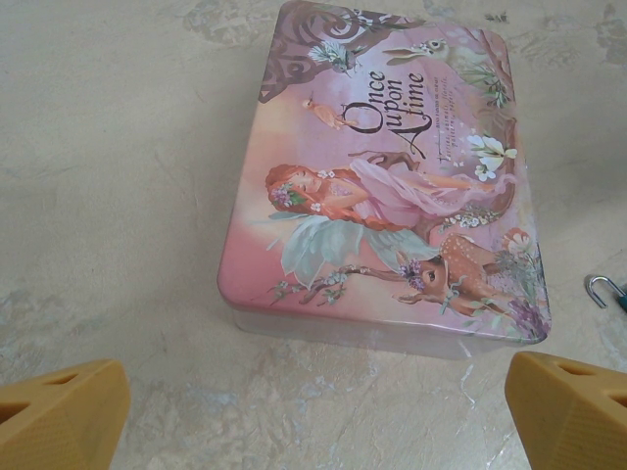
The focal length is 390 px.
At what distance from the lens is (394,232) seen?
216mm

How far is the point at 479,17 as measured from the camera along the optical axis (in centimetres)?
45.3

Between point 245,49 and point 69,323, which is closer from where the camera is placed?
point 69,323

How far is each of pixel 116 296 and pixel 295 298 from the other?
14.9 centimetres

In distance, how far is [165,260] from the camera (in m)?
0.283

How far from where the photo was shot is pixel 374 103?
0.259 metres

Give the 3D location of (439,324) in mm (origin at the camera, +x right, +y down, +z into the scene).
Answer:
(66, 46, 197)

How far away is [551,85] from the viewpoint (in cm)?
41.3

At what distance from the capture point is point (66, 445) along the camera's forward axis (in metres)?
0.073

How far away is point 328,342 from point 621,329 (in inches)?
9.20

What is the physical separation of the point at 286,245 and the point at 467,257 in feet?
0.334

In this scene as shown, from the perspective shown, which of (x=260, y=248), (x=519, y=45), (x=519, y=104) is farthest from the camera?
(x=519, y=45)

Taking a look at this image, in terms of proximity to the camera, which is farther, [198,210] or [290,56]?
[198,210]

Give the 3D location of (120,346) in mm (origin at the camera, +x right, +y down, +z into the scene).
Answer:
(-127, 74, 254)

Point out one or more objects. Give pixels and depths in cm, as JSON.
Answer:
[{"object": "pink tin", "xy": [382, 196], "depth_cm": 22.6}]

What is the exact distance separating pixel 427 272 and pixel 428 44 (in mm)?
187

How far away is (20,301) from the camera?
26.0cm

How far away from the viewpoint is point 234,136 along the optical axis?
338mm
